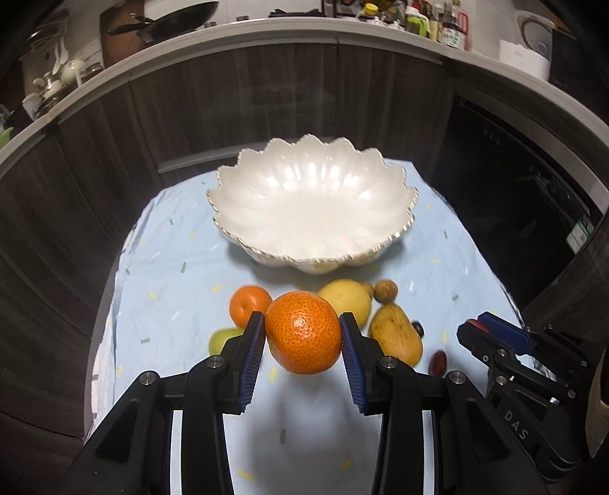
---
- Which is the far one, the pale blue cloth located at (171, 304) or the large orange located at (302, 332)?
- Farther: the pale blue cloth
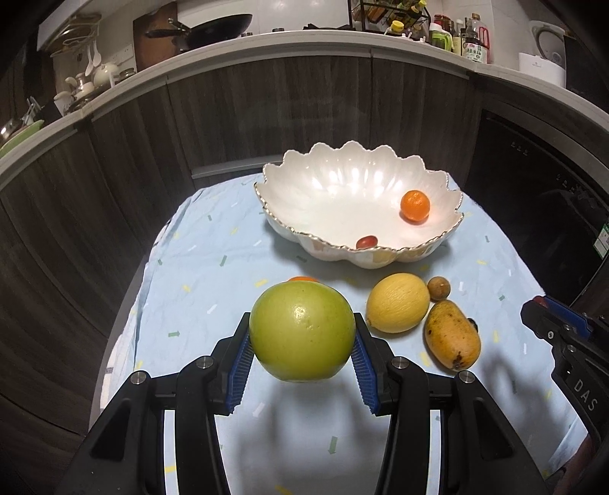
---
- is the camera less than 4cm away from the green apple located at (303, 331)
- Nope
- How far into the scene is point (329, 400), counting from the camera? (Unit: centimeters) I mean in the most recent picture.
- Approximately 16.5cm.
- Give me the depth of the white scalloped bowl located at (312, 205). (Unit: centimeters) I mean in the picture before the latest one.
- Depth: 35.8cm.
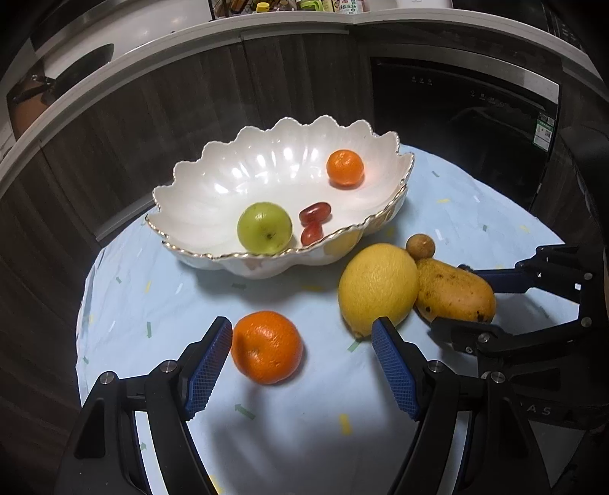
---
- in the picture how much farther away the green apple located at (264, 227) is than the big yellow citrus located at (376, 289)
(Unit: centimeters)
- 5.3cm behind.
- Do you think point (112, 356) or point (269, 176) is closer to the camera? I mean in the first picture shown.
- I'd say point (112, 356).
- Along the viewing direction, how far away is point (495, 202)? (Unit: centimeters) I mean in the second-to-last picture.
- Estimated at 55.1cm.
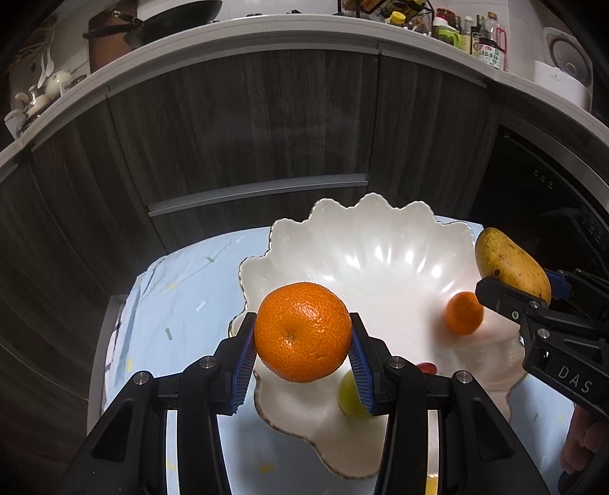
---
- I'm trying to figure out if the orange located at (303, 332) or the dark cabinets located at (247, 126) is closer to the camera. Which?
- That's the orange.
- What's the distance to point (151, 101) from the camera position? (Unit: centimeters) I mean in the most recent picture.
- I'd estimate 31.8cm.
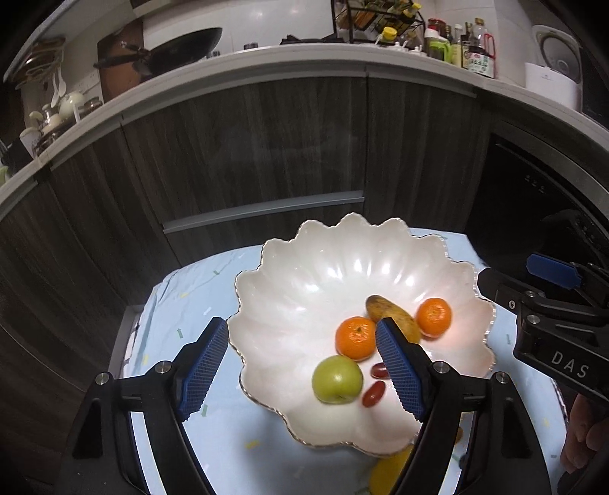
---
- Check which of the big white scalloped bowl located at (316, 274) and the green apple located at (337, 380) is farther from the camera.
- Probably the big white scalloped bowl.
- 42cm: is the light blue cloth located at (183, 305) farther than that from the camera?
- Nope
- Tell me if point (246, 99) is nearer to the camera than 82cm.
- Yep
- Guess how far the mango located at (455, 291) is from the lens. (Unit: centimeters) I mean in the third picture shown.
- Its depth is about 13.1cm.
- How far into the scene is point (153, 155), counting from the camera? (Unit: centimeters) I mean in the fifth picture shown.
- The depth is 44.0cm.
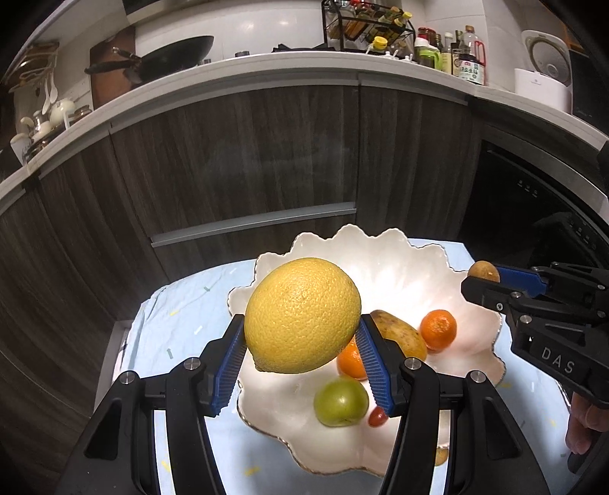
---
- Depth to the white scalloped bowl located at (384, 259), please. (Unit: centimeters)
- I'd estimate 29.5cm.
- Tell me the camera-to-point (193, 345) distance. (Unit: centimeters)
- Its depth is about 25.0cm.
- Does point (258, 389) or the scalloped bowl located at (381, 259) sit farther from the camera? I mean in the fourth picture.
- The scalloped bowl located at (381, 259) is the more distant one.
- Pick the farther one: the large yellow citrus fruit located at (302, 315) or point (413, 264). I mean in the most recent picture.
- Point (413, 264) is the more distant one.
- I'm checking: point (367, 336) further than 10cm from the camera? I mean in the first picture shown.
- Yep
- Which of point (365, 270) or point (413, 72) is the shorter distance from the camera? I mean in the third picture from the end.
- Point (365, 270) is in front.
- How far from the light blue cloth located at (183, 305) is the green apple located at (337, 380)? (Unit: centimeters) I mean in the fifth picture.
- 23.9cm
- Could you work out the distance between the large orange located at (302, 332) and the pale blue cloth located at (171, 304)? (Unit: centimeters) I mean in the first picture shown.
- It comes to 22.0cm.
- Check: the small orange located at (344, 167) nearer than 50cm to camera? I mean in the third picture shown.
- Yep
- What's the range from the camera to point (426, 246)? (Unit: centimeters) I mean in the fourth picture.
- About 25.6cm from the camera.
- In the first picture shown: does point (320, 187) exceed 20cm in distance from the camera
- Yep
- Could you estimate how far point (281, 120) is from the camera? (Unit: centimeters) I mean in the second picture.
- The camera is 58.1cm from point (281, 120).
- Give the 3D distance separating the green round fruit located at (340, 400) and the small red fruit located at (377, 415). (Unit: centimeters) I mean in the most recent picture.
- It's about 5.0cm.
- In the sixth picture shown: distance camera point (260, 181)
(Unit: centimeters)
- Somewhere near 51.7cm.
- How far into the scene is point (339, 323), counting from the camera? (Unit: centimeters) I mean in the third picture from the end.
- Depth: 9.5cm.
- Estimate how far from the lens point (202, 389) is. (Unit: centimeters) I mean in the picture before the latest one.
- 7.7cm, roughly.
